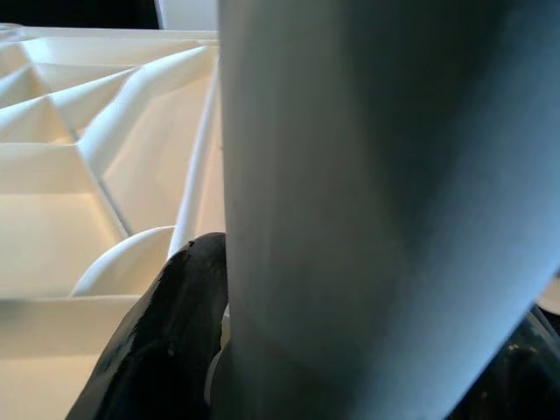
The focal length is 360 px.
Looking at this photo, what's the depth of the leg near 367,193, in cm? Digits only.
5.1

Tell me if the spot at 354,167 is nearer to the camera than 3 centimetres.
no

Say how far the spot at 119,346 is from the leg near 367,193. (in cm) Digits only.
4.9

What is the Euclidean distance between the spot at 384,52 and the spot at 544,108, in cm? Digits only.
2.1

Please determine how far apart the spot at 354,167 and the spot at 188,331 are. (in cm) Digits only.
4.1

